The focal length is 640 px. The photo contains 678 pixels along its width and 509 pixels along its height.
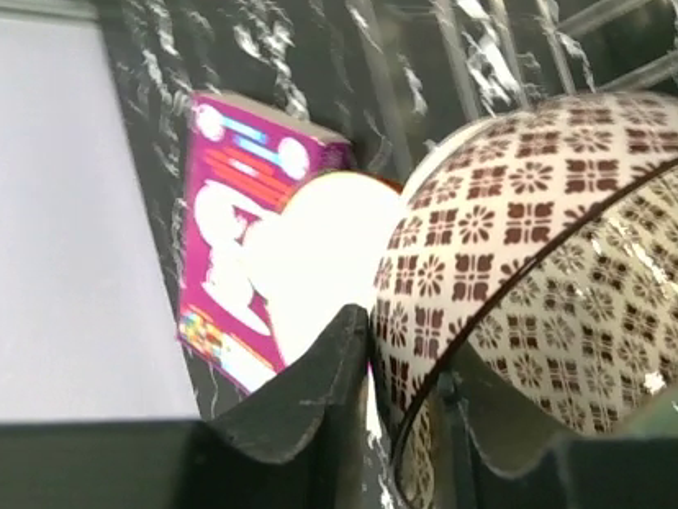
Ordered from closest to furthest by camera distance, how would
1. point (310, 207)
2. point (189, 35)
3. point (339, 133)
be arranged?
point (310, 207)
point (339, 133)
point (189, 35)

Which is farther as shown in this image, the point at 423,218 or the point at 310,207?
the point at 310,207

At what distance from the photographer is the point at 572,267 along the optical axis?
17.5cm

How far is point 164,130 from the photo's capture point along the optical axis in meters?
0.562

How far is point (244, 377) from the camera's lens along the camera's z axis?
18.39 inches

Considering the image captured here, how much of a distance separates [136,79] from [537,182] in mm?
547

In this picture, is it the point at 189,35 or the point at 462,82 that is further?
the point at 189,35

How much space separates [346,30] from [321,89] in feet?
0.134

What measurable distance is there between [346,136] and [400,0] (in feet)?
0.285

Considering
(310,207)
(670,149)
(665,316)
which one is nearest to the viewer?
(670,149)

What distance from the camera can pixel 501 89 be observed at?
302 millimetres

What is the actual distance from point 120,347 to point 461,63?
0.407 meters

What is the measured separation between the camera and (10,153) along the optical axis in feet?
1.894

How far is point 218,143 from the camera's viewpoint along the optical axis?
17.63 inches

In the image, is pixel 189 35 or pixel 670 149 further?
pixel 189 35

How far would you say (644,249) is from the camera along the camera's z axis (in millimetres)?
171

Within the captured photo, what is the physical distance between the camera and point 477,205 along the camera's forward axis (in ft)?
0.372

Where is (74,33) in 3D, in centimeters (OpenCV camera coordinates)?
(-25.5, -21.5, 64.3)

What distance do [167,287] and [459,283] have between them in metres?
0.523

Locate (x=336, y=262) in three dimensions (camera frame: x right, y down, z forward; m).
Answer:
(-0.001, 0.004, 0.297)

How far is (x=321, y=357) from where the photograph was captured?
109mm

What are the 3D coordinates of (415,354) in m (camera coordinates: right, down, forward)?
(0.013, 0.017, 0.111)

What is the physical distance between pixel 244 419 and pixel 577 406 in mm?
121
